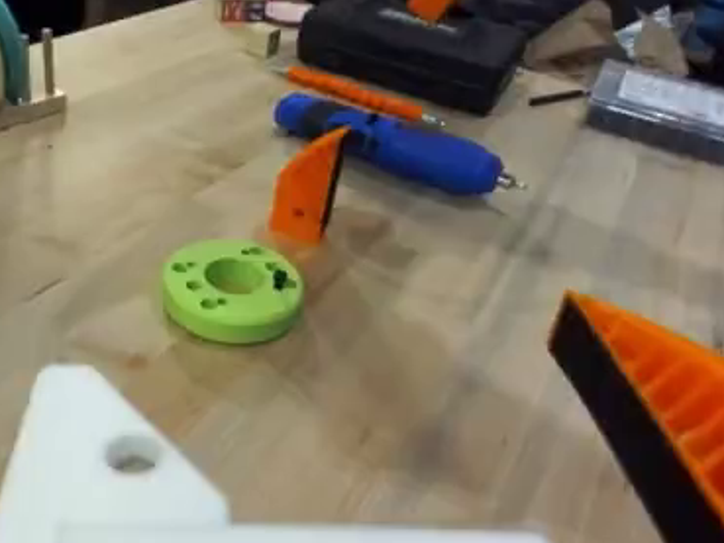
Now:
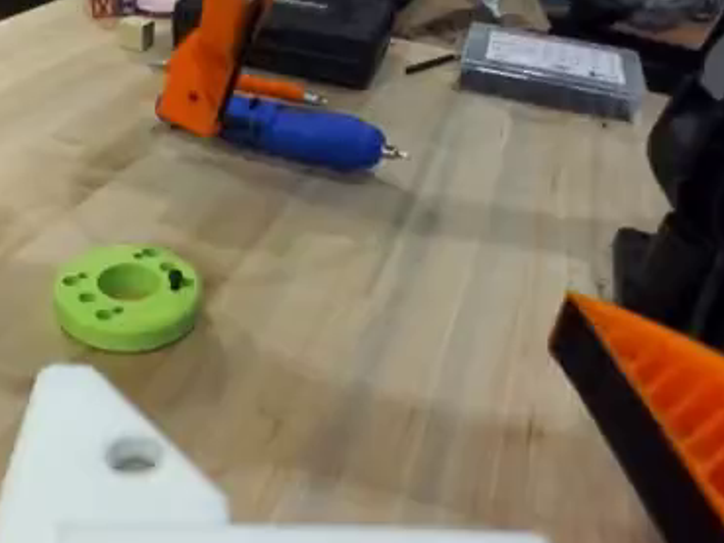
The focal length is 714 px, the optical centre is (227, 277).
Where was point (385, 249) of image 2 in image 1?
[493, 276]
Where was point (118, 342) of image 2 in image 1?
[218, 332]
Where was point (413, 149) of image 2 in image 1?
[530, 181]
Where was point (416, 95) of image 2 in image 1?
[539, 127]
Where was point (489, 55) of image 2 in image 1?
[621, 95]
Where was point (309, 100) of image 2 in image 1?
[427, 121]
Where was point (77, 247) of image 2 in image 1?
[188, 237]
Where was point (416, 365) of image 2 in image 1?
[514, 396]
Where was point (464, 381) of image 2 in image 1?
[562, 419]
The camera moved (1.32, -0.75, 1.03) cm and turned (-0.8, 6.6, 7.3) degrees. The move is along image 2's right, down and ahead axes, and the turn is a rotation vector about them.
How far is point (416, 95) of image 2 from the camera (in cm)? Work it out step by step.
Match in image 1: (539, 127)
Lens distortion: small
With the camera's turn undone = (539, 127) rotated by (0.8, -6.6, -7.3) degrees = (425, 91)
Disparity in x = 425 - 416 = 9 px, too small to triangulate
Estimated depth ≈ 78.1 cm
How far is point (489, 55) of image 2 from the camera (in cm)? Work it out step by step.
Match in image 1: (621, 95)
Lens distortion: small
With the camera's turn undone = (621, 95) rotated by (0.8, -6.6, -7.3) degrees = (496, 53)
Disparity in x = 496 - 489 = 7 px, too small to triangulate
Estimated depth ≈ 81.8 cm
